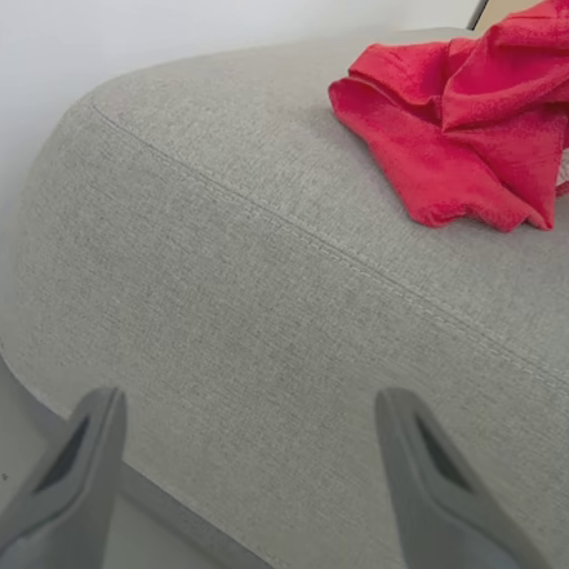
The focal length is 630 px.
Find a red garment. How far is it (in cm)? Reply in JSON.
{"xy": [490, 133], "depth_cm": 35.4}
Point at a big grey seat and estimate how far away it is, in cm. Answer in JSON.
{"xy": [227, 281], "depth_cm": 36.4}
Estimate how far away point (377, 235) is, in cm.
35.2
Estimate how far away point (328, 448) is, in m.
0.363
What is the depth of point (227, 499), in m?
0.410
